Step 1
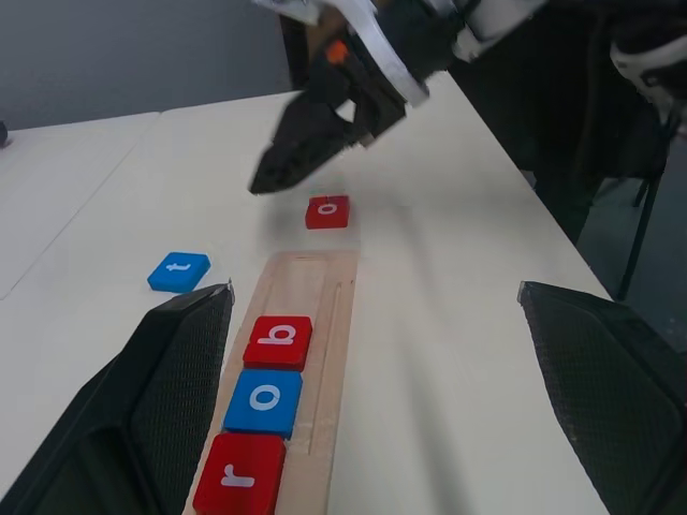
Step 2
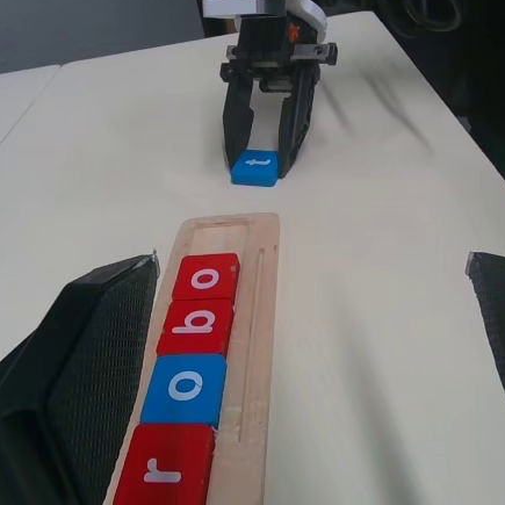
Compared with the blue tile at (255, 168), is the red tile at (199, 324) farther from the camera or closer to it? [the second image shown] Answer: closer
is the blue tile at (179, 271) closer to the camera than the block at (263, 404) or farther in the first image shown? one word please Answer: farther
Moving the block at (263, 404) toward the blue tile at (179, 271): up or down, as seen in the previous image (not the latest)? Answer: up
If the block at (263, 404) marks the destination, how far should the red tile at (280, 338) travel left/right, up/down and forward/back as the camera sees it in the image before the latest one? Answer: 0 centimetres to the left / 3 centimetres down / 3 centimetres back
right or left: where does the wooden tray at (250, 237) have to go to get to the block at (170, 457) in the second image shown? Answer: left
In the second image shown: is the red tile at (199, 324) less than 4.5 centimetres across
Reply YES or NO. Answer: YES
